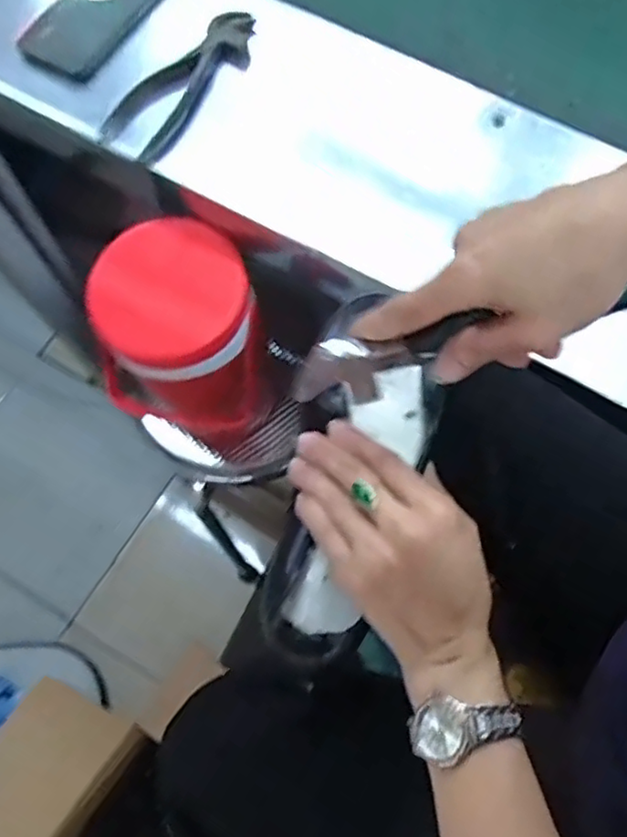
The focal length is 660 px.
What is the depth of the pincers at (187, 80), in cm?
61.6
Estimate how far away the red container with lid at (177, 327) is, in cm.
68.0
